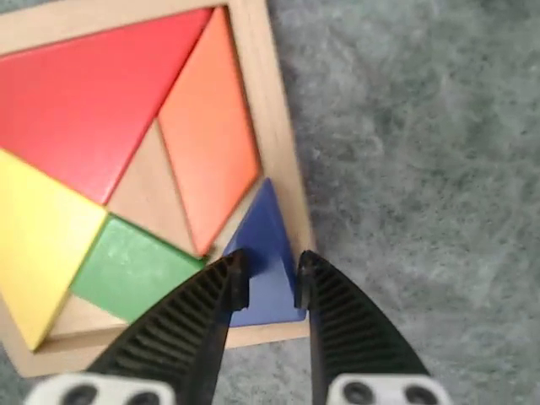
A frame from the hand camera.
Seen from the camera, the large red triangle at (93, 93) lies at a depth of 109 millimetres.
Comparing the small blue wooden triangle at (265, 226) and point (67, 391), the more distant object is the small blue wooden triangle at (265, 226).
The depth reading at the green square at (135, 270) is 128 millimetres.
